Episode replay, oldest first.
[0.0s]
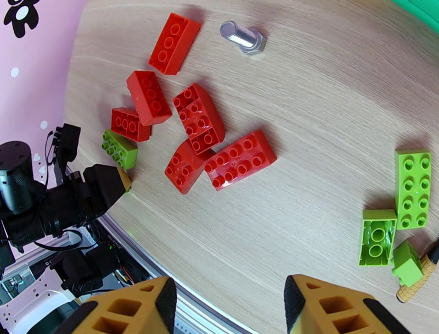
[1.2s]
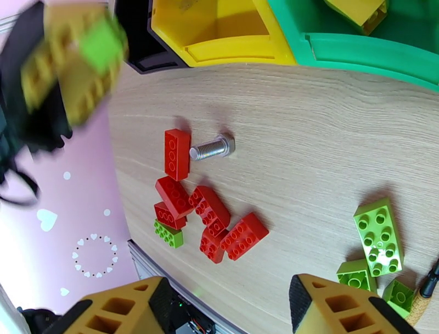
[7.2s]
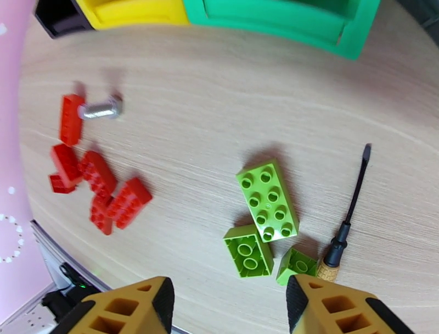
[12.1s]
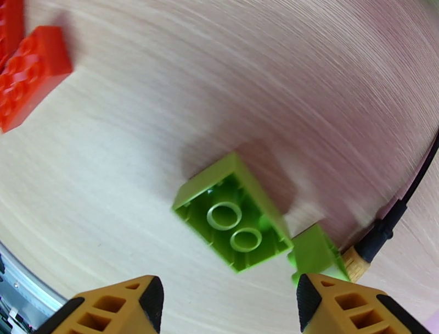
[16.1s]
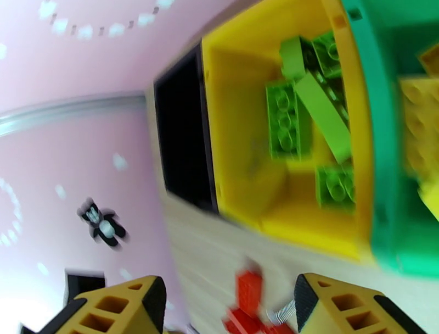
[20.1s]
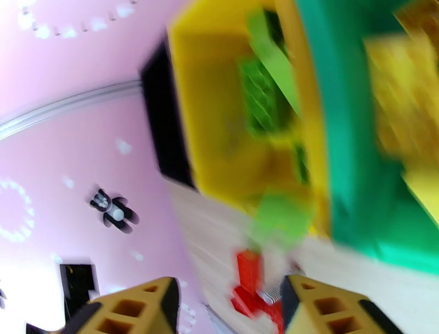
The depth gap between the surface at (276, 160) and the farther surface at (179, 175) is 85 mm.
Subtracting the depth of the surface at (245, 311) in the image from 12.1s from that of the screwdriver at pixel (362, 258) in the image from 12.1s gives -49 mm.
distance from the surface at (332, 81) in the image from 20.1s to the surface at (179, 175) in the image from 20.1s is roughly 252 mm
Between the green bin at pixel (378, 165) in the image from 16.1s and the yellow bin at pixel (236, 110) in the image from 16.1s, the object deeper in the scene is the yellow bin.
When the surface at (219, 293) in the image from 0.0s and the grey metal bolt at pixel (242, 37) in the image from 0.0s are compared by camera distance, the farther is the surface at (219, 293) in the image from 0.0s.
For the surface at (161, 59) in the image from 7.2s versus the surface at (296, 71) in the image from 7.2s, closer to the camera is the surface at (296, 71) in the image from 7.2s.
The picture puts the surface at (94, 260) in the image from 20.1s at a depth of 529 mm.
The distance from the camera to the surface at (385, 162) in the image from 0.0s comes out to 157 mm.
